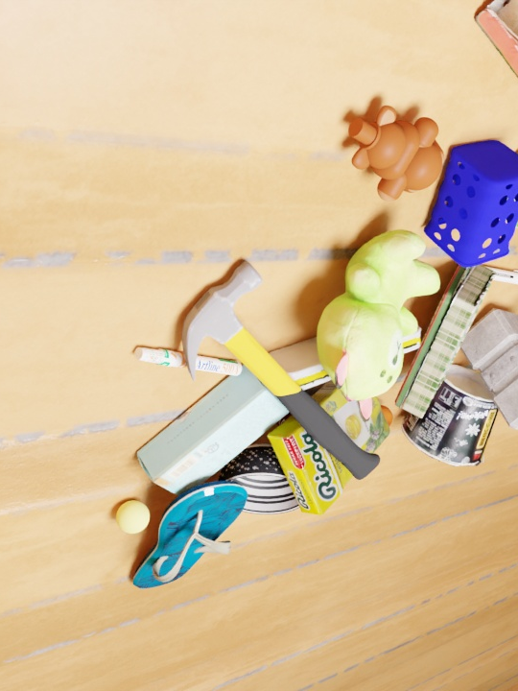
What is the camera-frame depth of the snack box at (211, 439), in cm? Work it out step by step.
Edges: (152, 481), (266, 388)
Physical size across the line of sight ≈ 17.5 cm
Size in the image = √((266 - 152)² + (481 - 388)²) = 147 px
Focal length ≈ 880 px
Distance from the camera = focal length × physical size / size in the image = 880 × 17.5 / 147 = 104.8 cm
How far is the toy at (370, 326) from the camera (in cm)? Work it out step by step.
Edges: (417, 235), (341, 393)
Physical size across the line of sight ≈ 19.9 cm
Size in the image = √((417 - 341)² + (393 - 235)²) = 175 px
Distance from the camera = focal length × physical size / size in the image = 880 × 19.9 / 175 = 100.1 cm
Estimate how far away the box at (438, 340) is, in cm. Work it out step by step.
Edges: (480, 265), (409, 414)
Physical size across the line of sight ≈ 21.9 cm
Size in the image = √((480 - 409)² + (414 - 265)²) = 165 px
Distance from the camera = focal length × physical size / size in the image = 880 × 21.9 / 165 = 116.8 cm
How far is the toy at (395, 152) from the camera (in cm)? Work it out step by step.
Edges: (351, 158), (443, 157)
Physical size across the line of sight ≈ 9.4 cm
Size in the image = √((443 - 351)² + (158 - 157)²) = 92 px
Distance from the camera = focal length × physical size / size in the image = 880 × 9.4 / 92 = 89.9 cm
